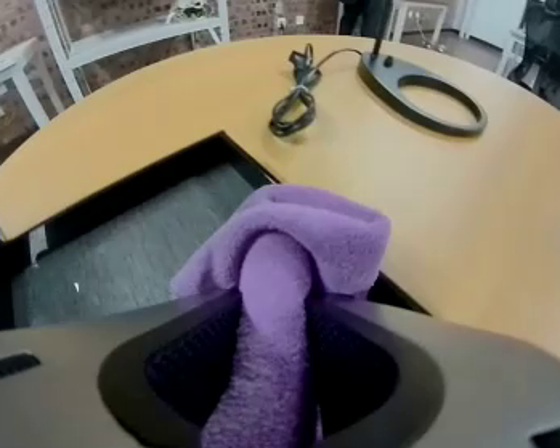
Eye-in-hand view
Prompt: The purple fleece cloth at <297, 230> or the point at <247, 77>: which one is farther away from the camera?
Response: The point at <247, 77> is deeper.

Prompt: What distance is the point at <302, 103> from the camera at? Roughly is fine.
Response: About 23 centimetres from the camera.

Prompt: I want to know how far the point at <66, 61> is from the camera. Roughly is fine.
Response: Maybe 74 centimetres.

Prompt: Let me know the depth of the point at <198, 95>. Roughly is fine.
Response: Somewhere near 25 centimetres.

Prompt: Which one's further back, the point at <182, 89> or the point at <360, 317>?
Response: The point at <182, 89> is deeper.

